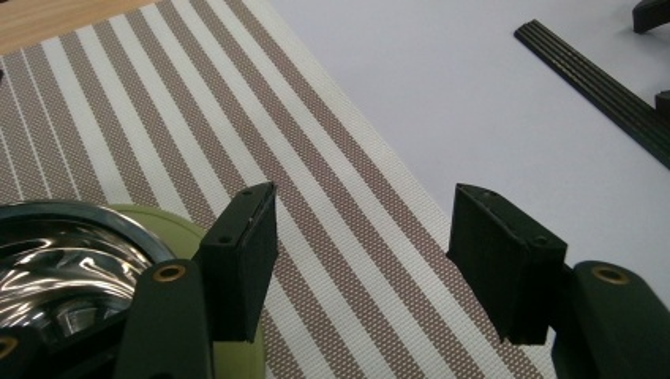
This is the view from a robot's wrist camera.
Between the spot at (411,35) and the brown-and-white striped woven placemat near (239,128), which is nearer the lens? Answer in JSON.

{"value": "brown-and-white striped woven placemat near (239,128)"}

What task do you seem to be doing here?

I seem to be working at a tabletop with my gripper open, but the exact task isn't clear from this photo.

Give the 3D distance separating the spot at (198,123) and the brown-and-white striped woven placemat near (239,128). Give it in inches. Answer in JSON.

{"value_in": 1.0}

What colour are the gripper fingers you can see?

The gripper fingers are black.

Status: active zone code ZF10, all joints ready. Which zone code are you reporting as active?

The active zone code is ZF10.

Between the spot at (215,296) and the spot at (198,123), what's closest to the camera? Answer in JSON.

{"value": "spot at (215,296)"}

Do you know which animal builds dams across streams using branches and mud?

Beavers build dams across streams using branches and mud.

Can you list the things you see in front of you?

I see a shiny metal bowl, a green item beneath it, a striped mat, a pale surface, and some dark ridged or rod-like pieces, along with my gripper's fingers.

